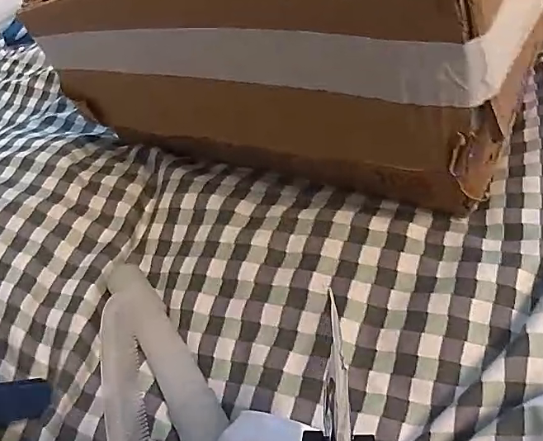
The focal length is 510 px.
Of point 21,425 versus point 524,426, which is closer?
point 524,426

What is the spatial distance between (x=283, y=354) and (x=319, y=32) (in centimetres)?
13.6

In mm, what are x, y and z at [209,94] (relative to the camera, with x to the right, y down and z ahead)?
(-31, -62, 240)

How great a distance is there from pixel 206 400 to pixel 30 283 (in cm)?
12.3

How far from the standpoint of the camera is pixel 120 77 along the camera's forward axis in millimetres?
262

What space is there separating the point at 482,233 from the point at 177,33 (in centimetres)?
16.7

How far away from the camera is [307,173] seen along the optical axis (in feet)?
0.86

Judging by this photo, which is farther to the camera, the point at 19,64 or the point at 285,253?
the point at 19,64

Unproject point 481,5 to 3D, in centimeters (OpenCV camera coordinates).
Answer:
(6.8, -7.7, 15.2)

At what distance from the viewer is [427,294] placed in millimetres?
213

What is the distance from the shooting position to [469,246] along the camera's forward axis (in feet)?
0.72

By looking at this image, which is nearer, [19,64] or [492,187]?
[492,187]

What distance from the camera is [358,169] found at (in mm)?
234

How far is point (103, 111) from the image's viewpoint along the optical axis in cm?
29.8

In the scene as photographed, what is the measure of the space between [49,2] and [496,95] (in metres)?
0.23

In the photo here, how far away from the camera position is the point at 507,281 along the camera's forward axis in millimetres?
203

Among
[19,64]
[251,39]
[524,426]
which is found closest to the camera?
[524,426]

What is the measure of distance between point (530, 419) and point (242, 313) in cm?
13.8

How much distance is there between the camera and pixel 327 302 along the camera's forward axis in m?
0.23

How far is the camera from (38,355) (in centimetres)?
23.5

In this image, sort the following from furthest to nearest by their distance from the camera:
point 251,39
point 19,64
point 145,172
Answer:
point 19,64
point 145,172
point 251,39

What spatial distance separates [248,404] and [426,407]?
0.251ft

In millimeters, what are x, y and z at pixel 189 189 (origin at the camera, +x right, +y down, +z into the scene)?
(-48, -19, 292)
